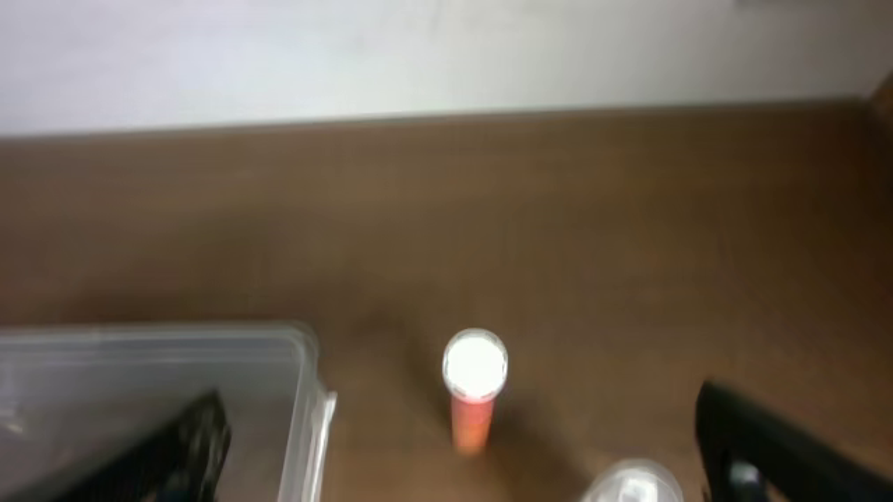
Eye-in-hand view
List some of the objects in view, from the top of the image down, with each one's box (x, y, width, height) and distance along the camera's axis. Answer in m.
- clear plastic bin: [0, 324, 335, 178], 0.366 m
- white round lid: [442, 328, 66, 72], 0.244 m
- red bottle with white cap: [442, 329, 66, 126], 0.243 m

